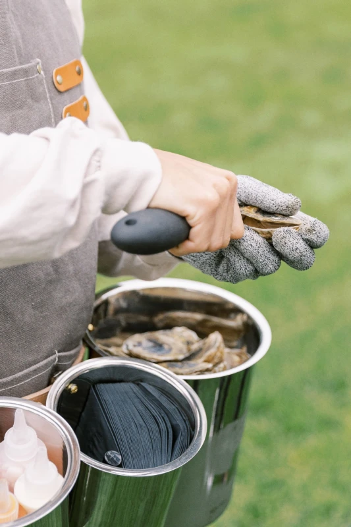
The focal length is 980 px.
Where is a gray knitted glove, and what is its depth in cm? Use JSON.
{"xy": [256, 246], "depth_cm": 116.6}
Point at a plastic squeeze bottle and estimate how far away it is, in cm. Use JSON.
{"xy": [38, 483], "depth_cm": 100.8}
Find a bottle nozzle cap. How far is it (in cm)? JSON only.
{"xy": [20, 439], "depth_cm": 103.6}
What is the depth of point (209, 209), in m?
1.04
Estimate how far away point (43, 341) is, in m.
1.19
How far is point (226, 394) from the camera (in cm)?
129.9
